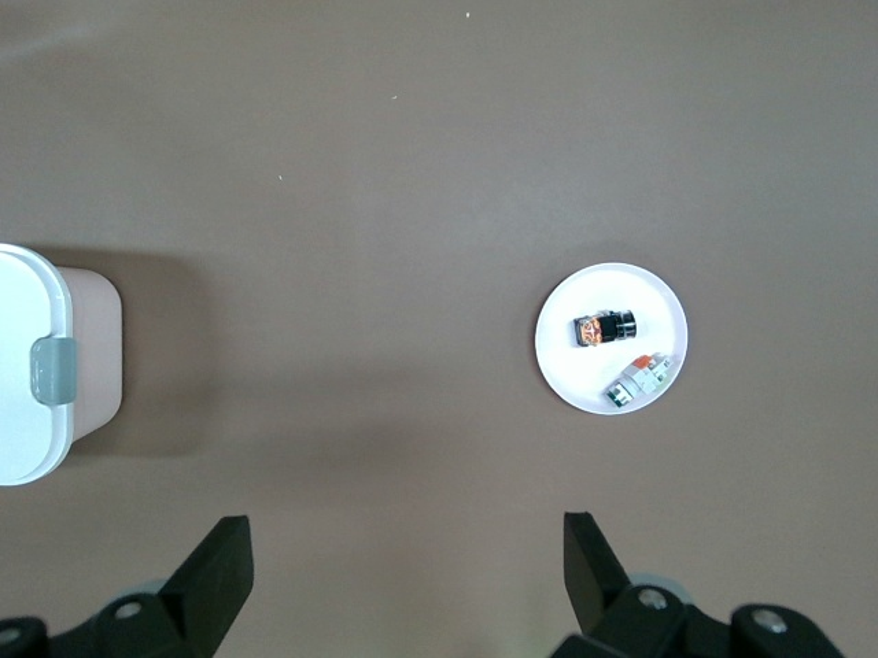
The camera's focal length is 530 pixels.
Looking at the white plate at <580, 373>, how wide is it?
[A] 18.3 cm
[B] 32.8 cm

[A] 18.3 cm

